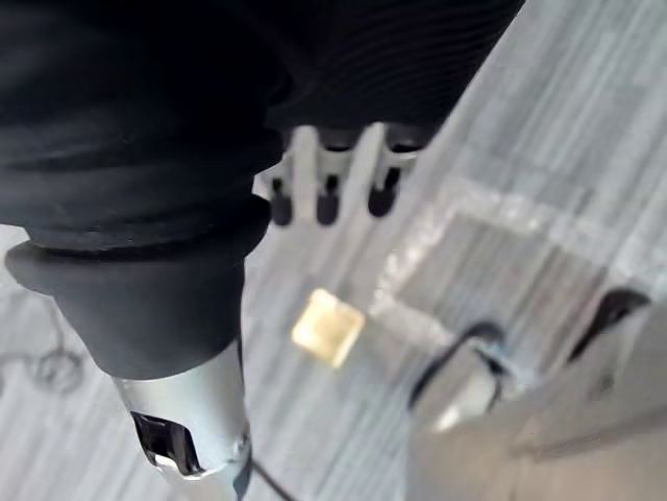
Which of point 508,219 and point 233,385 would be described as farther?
point 508,219

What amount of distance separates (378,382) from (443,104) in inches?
24.05

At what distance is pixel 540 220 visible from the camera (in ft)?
1.797

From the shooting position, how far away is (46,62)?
3.6cm

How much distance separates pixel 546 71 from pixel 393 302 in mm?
505

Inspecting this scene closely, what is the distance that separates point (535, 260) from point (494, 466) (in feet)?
1.627

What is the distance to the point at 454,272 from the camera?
1.921 feet

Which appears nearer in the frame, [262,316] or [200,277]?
[200,277]

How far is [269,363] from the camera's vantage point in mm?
703

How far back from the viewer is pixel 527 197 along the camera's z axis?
1.827 feet

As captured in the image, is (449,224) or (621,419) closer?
(621,419)

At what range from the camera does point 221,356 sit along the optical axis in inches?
3.26

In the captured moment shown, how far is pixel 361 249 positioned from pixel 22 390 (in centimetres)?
119.9

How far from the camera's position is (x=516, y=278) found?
55.2 cm

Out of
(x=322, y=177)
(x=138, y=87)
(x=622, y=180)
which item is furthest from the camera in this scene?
(x=622, y=180)

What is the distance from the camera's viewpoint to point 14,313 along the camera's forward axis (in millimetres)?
1061

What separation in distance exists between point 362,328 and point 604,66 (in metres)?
0.636

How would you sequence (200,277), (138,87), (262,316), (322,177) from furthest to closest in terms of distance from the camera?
(262,316) > (322,177) > (200,277) > (138,87)

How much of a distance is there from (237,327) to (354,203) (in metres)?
0.607

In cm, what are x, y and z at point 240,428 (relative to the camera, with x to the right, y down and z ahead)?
(-2.6, 5.1, 9.8)

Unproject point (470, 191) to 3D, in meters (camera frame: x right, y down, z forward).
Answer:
(0.273, -0.134, 0.590)

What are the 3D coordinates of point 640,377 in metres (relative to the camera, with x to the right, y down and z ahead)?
(0.127, 0.046, 0.124)

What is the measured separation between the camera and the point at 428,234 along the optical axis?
0.608 metres
